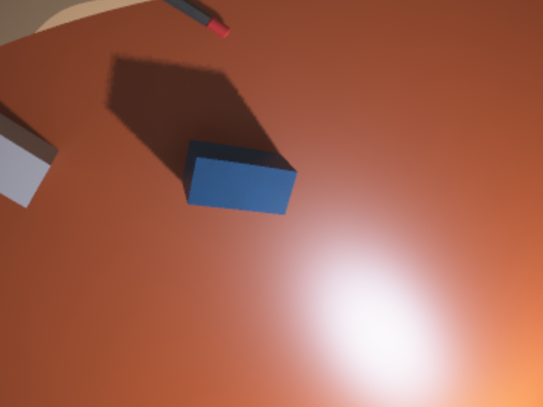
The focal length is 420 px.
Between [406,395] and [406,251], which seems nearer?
[406,251]

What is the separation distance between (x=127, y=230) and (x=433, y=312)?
342 millimetres

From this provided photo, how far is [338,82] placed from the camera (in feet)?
0.978

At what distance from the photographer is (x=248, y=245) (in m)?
0.337

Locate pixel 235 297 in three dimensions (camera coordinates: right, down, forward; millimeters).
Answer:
(-31, 81, 356)

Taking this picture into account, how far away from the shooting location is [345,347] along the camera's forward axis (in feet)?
1.401

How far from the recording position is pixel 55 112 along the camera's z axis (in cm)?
25.0

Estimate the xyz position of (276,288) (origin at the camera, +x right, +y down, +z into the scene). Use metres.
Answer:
(0.004, 0.074, 0.364)

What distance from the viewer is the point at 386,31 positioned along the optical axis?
290 mm

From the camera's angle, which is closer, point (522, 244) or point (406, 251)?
point (406, 251)

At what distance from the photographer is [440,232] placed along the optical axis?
0.393 meters

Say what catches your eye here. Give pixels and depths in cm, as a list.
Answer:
- block [238,177]: 26.7 cm

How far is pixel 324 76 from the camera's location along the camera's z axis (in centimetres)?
29.3

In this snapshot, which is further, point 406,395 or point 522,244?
point 406,395

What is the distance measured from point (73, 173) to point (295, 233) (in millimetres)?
180

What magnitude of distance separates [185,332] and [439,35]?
331 millimetres

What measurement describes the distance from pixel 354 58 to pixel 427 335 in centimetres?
33.5

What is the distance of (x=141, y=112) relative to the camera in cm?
26.8
